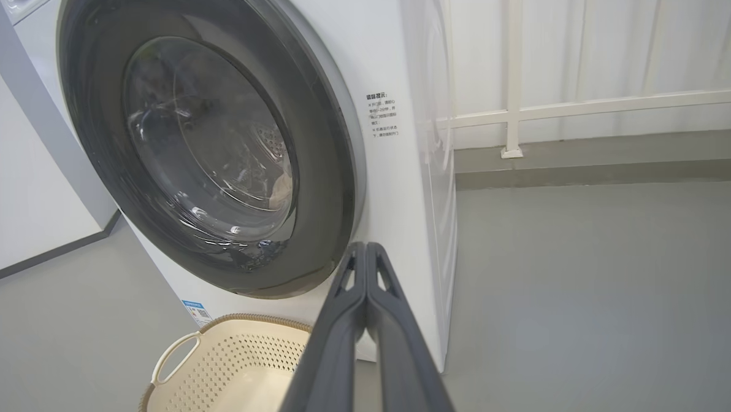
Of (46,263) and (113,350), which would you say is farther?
(46,263)

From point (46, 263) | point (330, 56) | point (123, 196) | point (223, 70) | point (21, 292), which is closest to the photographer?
point (330, 56)

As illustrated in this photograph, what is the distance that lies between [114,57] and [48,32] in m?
0.134

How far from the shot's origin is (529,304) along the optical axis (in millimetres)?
613

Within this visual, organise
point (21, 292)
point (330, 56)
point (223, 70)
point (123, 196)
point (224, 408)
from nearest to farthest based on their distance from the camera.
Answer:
point (330, 56) → point (223, 70) → point (123, 196) → point (224, 408) → point (21, 292)

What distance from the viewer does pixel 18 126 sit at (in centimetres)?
106.1

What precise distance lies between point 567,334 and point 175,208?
27.76 inches

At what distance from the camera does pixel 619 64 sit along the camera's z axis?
0.856 m

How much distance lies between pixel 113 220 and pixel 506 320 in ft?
5.491

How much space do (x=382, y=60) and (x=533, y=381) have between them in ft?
1.708

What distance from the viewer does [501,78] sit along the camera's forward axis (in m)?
0.912

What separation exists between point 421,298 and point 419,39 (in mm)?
319

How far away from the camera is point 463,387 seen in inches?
19.42

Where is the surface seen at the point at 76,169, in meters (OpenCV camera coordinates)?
(-1.270, -0.161, 1.242)

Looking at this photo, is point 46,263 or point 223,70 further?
point 46,263

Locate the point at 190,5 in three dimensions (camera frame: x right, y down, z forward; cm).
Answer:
(-17.2, -19.7, 28.0)

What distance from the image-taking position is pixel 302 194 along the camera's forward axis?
0.349m

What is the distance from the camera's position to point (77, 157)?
1.264 meters

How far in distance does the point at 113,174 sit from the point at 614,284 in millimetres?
930

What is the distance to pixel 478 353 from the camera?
1.772 feet

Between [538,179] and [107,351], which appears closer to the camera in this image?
[107,351]

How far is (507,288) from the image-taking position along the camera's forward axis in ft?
2.161

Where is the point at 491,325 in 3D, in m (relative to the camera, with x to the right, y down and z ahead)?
(0.241, 0.228, 0.588)
